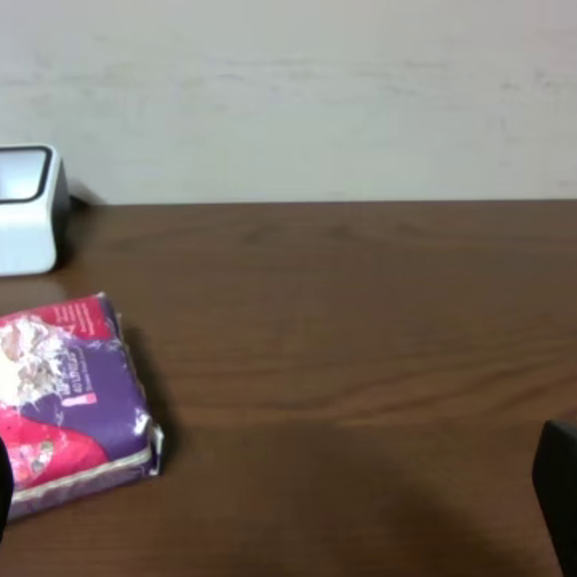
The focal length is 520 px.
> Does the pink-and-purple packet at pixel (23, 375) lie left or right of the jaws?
Aligning the TCP with the pink-and-purple packet at pixel (23, 375) requires a shift to the left.
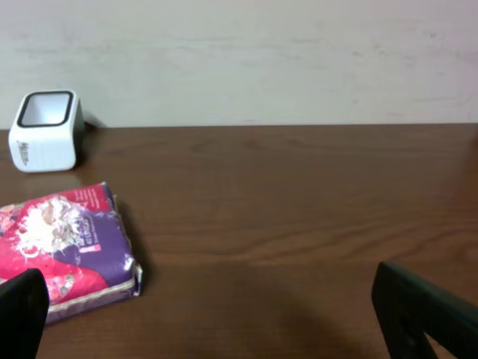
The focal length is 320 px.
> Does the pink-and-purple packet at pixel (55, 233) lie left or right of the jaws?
Aligning the TCP with the pink-and-purple packet at pixel (55, 233) requires a shift to the left.
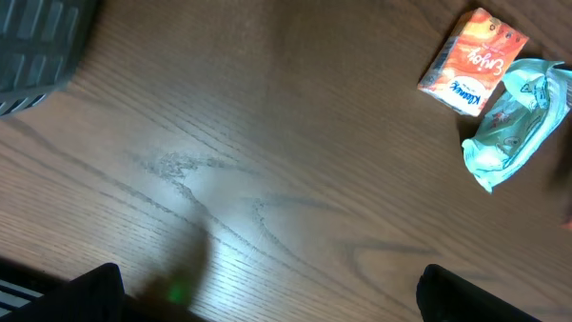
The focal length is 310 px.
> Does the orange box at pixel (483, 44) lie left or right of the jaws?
Aligning the TCP with the orange box at pixel (483, 44) requires a shift to the right.
